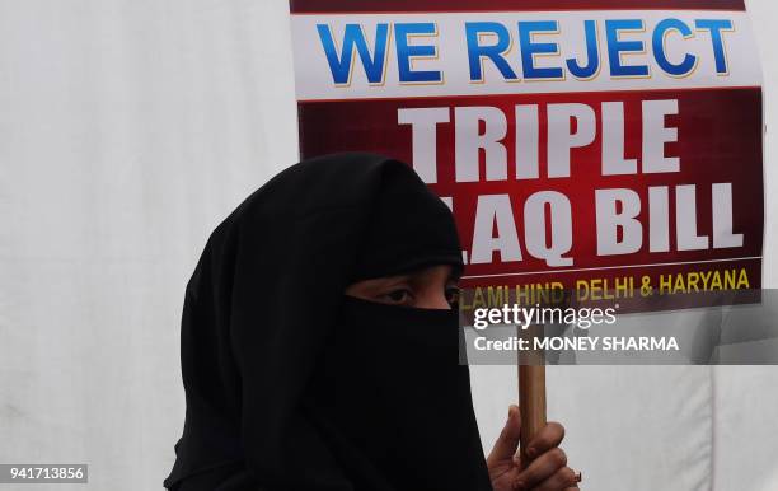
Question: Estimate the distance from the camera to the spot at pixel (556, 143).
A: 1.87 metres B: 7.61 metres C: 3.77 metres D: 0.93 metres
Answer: A

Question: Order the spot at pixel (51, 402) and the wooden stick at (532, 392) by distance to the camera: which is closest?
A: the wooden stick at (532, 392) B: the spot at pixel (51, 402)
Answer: A

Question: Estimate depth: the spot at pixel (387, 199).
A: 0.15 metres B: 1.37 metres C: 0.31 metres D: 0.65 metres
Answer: B

